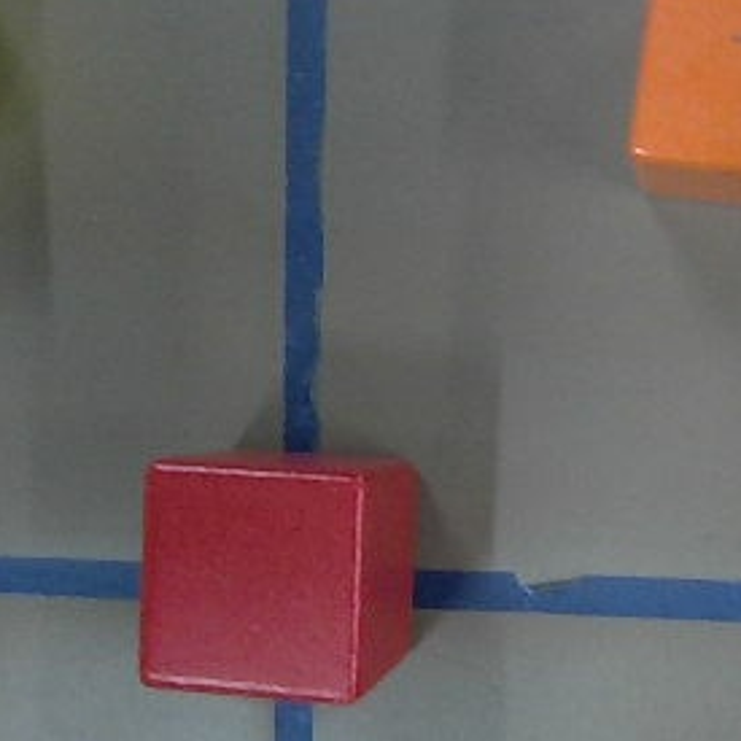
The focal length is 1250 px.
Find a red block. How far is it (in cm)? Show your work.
Position in the image: (281, 553)
Edge pixels: (143, 571), (409, 582)
Span in the image = sqrt((409 - 143)^2 + (582 - 571)^2) = 266 px
True span ≈ 6.1 cm
Depth = focal length * true span / span in the image = 1250 * 6.1 / 266 = 28.7 cm
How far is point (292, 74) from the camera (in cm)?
30.9
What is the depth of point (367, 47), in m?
0.31
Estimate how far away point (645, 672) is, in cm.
30.3
